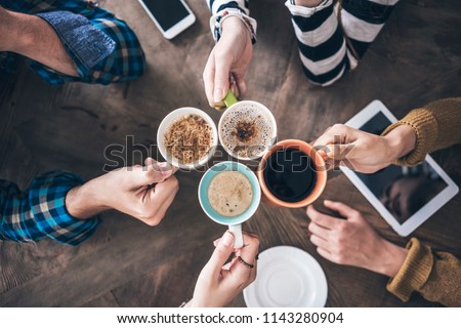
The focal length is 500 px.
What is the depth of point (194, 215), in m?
0.877
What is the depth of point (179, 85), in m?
0.900
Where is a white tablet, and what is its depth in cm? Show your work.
Location: (400, 181)
Edge pixels: (358, 114), (425, 219)
Apparent size = √((425 - 358)² + (219 - 114)²) = 125 px
Physical size ≈ 21.7 cm
Depth = focal length · physical size / apparent size = 500 · 21.7 / 125 = 86.8 cm
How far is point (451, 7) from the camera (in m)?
0.903
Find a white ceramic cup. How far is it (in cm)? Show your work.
Location: (247, 107)
Edge pixels: (227, 93), (265, 152)
Apparent size = √((265 - 227)² + (152 - 93)²) = 70 px
Physical size ≈ 10.5 cm
Depth = focal length · physical size / apparent size = 500 · 10.5 / 70 = 75.0 cm
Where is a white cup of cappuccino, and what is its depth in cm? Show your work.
Location: (246, 128)
Edge pixels: (229, 90), (259, 157)
Apparent size = √((259 - 229)² + (157 - 90)²) = 73 px
Physical size ≈ 11.2 cm
Depth = focal length · physical size / apparent size = 500 · 11.2 / 73 = 76.7 cm
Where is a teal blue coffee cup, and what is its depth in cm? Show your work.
Location: (229, 219)
Edge pixels: (221, 162), (239, 247)
Apparent size = √((239 - 221)² + (247 - 162)²) = 87 px
Physical size ≈ 13.1 cm
Depth = focal length · physical size / apparent size = 500 · 13.1 / 87 = 75.3 cm
